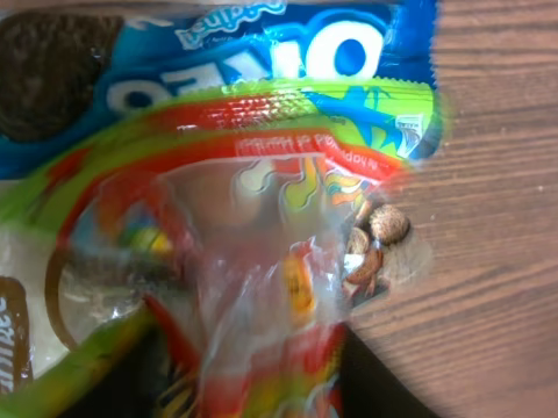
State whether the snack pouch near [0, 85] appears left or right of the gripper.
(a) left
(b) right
(a)
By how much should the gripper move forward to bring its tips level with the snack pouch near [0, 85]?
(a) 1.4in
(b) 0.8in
(a)
